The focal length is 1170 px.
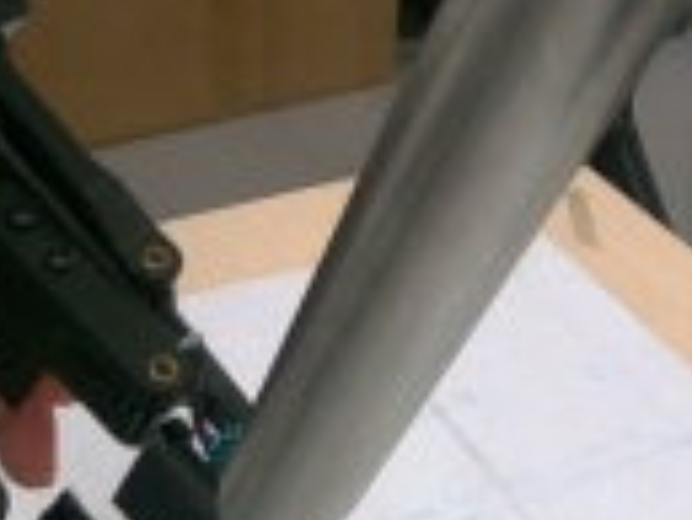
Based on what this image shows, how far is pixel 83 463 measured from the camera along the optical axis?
0.519 m

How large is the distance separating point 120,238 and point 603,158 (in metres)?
1.447

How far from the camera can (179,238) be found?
2.240 ft

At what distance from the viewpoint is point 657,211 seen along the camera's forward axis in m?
1.639

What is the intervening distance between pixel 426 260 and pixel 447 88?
1.8 centimetres

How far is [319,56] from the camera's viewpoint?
2.169 metres

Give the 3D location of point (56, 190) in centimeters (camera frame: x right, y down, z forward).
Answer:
(-5.0, -1.2, 19.9)

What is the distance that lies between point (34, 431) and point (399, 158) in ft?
0.467

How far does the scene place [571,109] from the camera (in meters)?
0.097

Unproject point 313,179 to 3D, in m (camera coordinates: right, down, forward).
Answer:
(-0.058, -0.137, 1.992)

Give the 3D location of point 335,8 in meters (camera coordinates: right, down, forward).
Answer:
(-0.023, -0.461, 2.133)

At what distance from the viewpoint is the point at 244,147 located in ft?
6.785

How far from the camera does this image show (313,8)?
2.108 m

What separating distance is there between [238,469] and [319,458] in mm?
15

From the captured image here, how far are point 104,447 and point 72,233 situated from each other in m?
0.351

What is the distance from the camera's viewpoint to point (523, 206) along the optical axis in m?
0.104

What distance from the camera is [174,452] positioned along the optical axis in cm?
18.6
